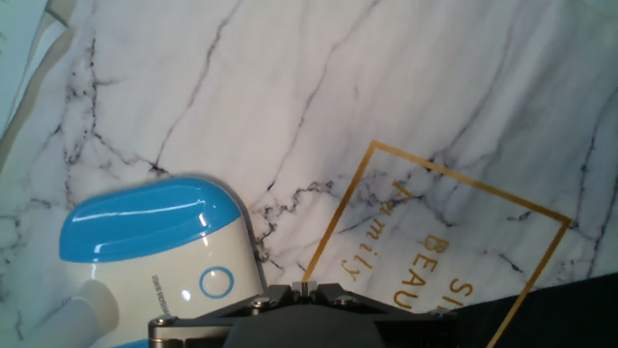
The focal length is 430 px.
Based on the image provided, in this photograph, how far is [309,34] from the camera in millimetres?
341

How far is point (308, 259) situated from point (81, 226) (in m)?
0.187

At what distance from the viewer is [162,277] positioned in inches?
13.73

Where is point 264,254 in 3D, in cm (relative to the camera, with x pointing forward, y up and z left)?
(37.6, -7.3, 4.1)

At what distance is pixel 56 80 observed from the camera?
359 millimetres

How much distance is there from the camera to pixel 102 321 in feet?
1.103

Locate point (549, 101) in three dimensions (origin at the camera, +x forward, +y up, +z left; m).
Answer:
(0.339, 0.052, -0.184)

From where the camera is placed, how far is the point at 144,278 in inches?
13.78

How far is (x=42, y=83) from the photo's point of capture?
360 mm

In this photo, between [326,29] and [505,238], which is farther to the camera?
[505,238]

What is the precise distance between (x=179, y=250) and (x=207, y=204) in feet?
0.139

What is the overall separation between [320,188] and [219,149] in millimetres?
90

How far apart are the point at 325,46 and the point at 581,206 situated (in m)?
0.241

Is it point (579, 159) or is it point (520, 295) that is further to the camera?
point (520, 295)

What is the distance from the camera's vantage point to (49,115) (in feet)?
1.199

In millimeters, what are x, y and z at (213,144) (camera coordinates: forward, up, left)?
(362, 21, 81)

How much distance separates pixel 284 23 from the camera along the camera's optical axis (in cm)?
34.0

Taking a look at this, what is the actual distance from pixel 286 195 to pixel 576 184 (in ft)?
0.765

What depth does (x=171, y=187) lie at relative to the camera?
13.71 inches

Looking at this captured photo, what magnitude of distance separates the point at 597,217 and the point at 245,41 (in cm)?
31.5
